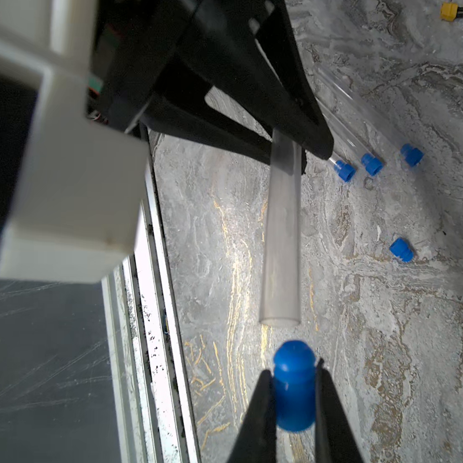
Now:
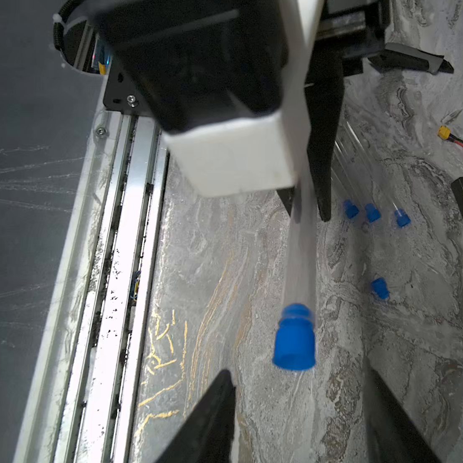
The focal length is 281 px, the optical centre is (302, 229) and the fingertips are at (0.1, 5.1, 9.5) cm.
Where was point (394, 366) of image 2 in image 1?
[441, 333]
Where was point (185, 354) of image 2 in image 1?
[221, 371]
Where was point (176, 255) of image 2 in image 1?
[188, 283]
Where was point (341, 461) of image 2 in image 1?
[399, 447]
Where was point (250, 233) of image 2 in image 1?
[248, 238]
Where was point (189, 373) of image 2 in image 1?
[229, 388]
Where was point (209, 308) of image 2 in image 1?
[230, 324]
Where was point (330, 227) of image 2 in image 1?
[328, 200]
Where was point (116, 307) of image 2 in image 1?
[156, 346]
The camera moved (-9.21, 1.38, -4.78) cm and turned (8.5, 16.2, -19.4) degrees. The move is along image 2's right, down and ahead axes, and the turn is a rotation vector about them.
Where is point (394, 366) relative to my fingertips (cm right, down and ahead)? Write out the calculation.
Match in image 1: (441, 333)
Lens distortion: small
Corrected for the turn = (441, 333) rotated by (-8.5, -16.2, 19.4) degrees = (312, 401)
Parallax in x = 312 - 394 = -82 px
Pixels from centre = 312 - 302 = 10 px
Depth = (focal length · move right - pixels from centre · move ahead) / parallax = (281 · (-9.21) - 10 · (-4.78)) / (-82) = (-2588.01 - (-47.8)) / (-82) = -2540.21 / (-82) = 31.0 cm
Right of the camera ≈ 10.2 cm
Down from the camera ≈ 14.2 cm
From the fingertips = (right, down, depth) - fingertips = (10.2, 14.2, 31.0) - (0.1, 5.1, 9.5) = (10.1, 9.1, 21.5) cm
Between the fingers? no
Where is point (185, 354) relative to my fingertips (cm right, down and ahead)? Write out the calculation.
Match in image 1: (221, 371)
Lens distortion: small
Corrected for the turn = (221, 371) rotated by (-8.5, -16.2, 19.4) degrees = (46, 397)
Parallax in x = 46 - 185 = -139 px
Pixels from centre = 46 - 302 = -256 px
Depth = (focal length · move right - pixels from centre · move ahead) / parallax = (281 · (-9.21) - (-256) · (-4.78)) / (-139) = (-2588.01 - 1223.68) / (-139) = -3811.69 / (-139) = 27.4 cm
Right of the camera ≈ -11.3 cm
Down from the camera ≈ 11.4 cm
From the fingertips = (right, down, depth) - fingertips = (-11.3, 11.4, 27.4) - (0.1, 5.1, 9.5) = (-11.4, 6.3, 17.9) cm
Between the fingers? no
